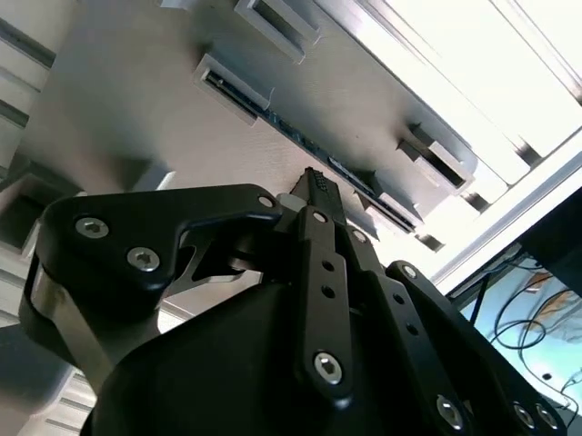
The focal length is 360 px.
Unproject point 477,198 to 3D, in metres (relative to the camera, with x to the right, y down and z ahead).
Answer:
(0.121, -0.011, 0.230)

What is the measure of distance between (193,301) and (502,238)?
0.720ft

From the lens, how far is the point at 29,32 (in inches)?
6.90

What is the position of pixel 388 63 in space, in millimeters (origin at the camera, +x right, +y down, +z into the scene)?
(51, -78, 185)

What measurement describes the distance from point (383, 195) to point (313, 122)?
0.055 m

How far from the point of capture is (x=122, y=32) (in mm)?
171

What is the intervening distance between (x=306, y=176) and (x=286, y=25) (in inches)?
2.57

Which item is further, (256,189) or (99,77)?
(99,77)

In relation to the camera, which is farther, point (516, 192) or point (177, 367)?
point (516, 192)

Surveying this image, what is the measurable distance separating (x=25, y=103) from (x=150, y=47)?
0.261 ft

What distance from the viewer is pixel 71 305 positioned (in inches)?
2.87

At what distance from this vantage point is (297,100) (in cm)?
18.9

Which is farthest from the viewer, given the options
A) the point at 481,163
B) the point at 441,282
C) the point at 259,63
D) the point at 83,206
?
the point at 441,282

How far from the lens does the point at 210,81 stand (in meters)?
0.161

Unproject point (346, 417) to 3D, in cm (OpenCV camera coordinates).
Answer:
(1.0, 3.7, 6.5)

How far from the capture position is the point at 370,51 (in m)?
0.182

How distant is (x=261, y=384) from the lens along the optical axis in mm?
65

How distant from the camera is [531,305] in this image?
122.8cm

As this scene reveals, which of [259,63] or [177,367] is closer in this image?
[177,367]

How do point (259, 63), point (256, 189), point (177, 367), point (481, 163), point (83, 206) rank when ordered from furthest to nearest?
point (481, 163), point (259, 63), point (256, 189), point (83, 206), point (177, 367)

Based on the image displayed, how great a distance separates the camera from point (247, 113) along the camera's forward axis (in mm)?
168

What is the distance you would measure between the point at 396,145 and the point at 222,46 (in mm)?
107

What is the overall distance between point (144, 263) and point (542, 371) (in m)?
1.832
